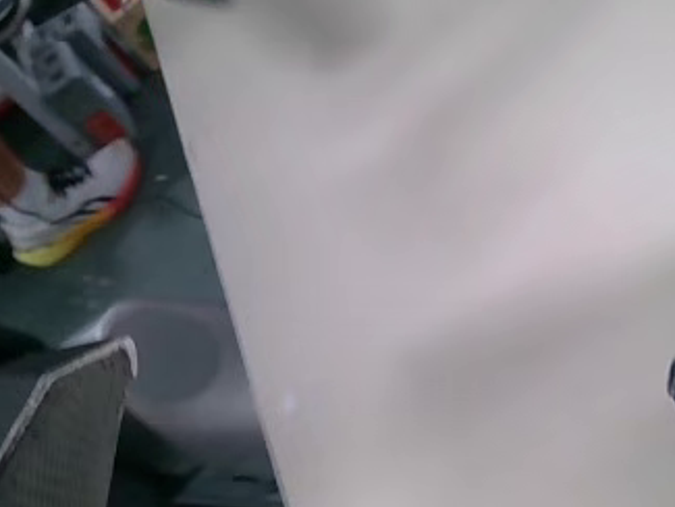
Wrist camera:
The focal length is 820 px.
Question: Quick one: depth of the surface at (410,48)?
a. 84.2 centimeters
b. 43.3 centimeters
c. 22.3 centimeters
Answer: c.

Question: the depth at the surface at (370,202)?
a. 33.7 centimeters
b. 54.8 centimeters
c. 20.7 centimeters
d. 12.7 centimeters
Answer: c.

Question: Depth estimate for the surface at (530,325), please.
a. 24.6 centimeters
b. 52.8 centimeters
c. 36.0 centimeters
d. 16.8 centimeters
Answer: d.

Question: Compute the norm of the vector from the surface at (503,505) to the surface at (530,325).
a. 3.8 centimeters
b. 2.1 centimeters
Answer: a.

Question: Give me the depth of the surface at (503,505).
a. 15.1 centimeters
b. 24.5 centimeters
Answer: a.

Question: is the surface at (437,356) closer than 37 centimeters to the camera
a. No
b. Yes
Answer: b.

